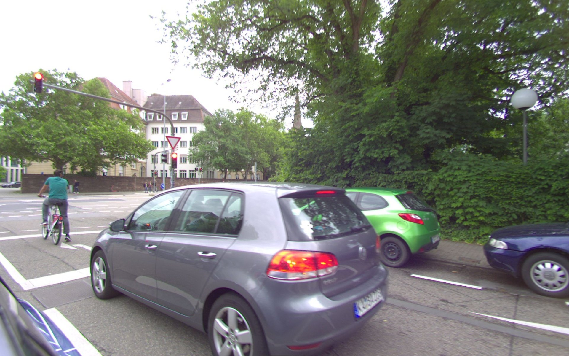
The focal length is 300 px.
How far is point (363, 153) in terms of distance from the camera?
9.58m

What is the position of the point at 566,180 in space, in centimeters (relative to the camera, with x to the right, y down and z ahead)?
(625, 8, 644)

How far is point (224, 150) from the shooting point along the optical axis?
2281 inches

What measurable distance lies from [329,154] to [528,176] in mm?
5816

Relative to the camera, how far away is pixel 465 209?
7.69 meters

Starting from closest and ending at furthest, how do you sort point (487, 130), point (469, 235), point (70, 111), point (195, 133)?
point (469, 235), point (487, 130), point (70, 111), point (195, 133)

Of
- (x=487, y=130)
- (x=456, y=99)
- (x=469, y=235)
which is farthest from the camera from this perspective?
(x=487, y=130)

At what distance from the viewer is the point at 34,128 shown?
34743 mm

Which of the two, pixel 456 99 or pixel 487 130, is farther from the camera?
pixel 487 130

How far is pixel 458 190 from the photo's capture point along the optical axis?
7840 mm

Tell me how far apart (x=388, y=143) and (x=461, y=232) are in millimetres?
3328

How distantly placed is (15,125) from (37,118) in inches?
119

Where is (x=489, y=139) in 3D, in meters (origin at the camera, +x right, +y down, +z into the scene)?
(7.03, -1.23, 9.91)

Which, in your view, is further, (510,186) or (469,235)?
(469,235)

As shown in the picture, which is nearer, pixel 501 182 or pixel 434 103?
pixel 501 182

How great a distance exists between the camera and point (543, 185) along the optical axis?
6.83m

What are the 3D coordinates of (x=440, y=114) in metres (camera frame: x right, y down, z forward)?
(4.85, -1.84, 8.95)

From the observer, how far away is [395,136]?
9738 millimetres

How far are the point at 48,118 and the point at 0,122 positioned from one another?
15.6 feet

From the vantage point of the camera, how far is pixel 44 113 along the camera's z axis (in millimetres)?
38201

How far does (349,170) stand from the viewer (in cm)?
1062

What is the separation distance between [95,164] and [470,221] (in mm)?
47441

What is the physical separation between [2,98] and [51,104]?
5795 millimetres
